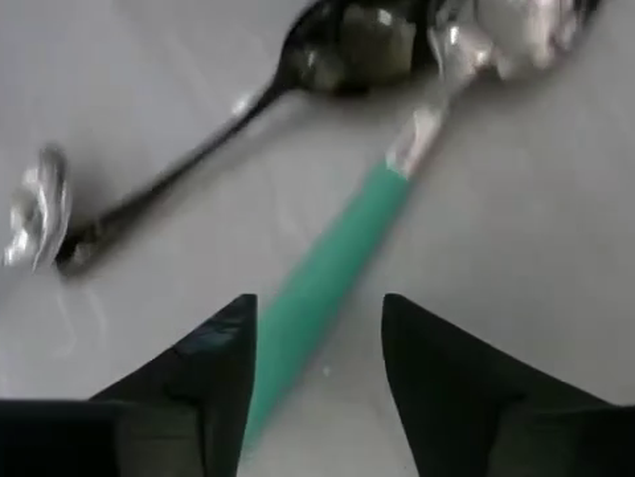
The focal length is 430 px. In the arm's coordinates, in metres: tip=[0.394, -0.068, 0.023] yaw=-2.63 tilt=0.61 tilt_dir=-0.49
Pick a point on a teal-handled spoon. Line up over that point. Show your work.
Teal-handled spoon: pixel (322, 288)
Going straight down, the gripper lands at: (343, 315)
Gap right in the picture ≈ -0.005 m
Gap up in the picture ≈ 0.008 m
Picture right, in the arm's axes = (cos(yaw), sin(yaw)) = (cos(-2.63), sin(-2.63)) = (-0.872, -0.490)
Picture up, in the arm's axes = (-sin(yaw), cos(yaw)) = (0.490, -0.872)
Move = gap right · picture right + gap up · picture up = -0.005 · (-0.872, -0.490) + 0.008 · (0.490, -0.872) = (0.008, -0.005) m
New position = tip + move = (0.394, -0.068) + (0.008, -0.005) = (0.402, -0.073) m
Length of the move = √(0.008² + (-0.005)²) = 0.009 m
Lined up to begin with (within 0.02 m)? 0.009 < 0.02, so yes
